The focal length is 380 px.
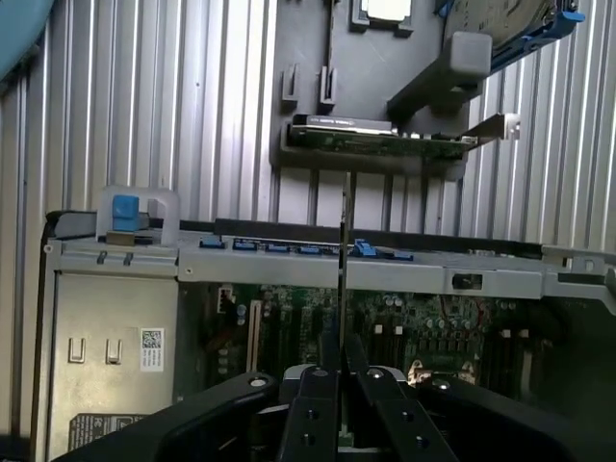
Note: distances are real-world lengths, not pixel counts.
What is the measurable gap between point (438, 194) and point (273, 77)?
210 mm

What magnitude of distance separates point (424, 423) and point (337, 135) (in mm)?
267

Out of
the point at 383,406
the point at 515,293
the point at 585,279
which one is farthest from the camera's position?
the point at 585,279

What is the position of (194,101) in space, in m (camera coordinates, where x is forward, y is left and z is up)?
(0.370, 0.110, 0.131)

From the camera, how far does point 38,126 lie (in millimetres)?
354

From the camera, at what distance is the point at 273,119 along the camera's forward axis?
0.378 m

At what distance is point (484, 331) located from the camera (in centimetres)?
38.9

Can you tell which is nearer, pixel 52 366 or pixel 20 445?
pixel 52 366

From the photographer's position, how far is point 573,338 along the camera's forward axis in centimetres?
34.3

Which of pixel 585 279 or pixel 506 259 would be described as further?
pixel 506 259

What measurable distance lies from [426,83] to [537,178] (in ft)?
0.699

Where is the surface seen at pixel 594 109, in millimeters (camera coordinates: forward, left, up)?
(424, -325, 143)

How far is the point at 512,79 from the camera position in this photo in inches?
16.20

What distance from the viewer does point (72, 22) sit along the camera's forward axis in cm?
35.5

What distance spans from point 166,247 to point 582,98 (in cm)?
47.0

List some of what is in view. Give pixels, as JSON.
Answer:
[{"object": "ram", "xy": [343, 269]}]

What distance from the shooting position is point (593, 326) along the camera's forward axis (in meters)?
0.321

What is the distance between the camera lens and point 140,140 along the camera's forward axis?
36.5 cm
